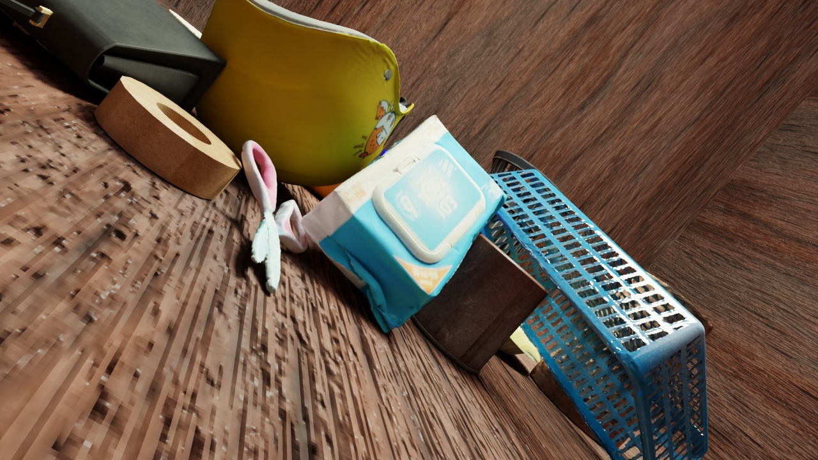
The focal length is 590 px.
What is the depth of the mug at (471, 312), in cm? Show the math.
Opposite edges: (516, 264), (441, 352)
True size ≈ 11.5 cm
Size in the image = sqrt((516 - 441)^2 + (352 - 264)^2) = 116 px
Depth = focal length * true size / size in the image = 590 * 11.5 / 116 = 58.5 cm
